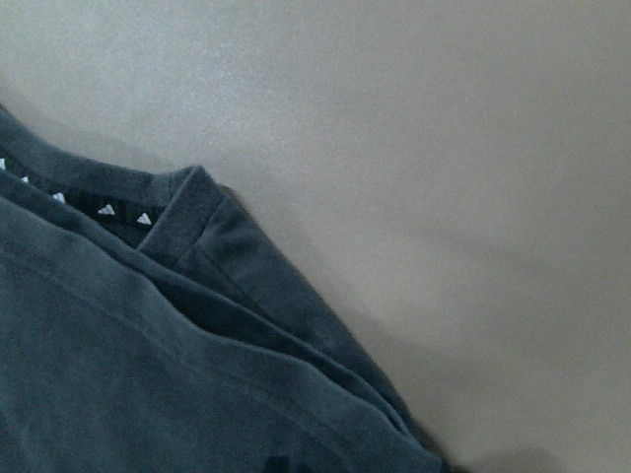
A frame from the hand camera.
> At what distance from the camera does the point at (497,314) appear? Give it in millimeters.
around 154 millimeters
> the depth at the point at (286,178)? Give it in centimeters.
around 17.6 centimeters
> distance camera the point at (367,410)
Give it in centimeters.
around 14.9 centimeters
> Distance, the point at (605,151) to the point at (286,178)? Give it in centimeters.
around 11.1 centimeters
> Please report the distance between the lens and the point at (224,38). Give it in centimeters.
around 18.9 centimeters
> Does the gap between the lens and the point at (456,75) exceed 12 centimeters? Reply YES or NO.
YES
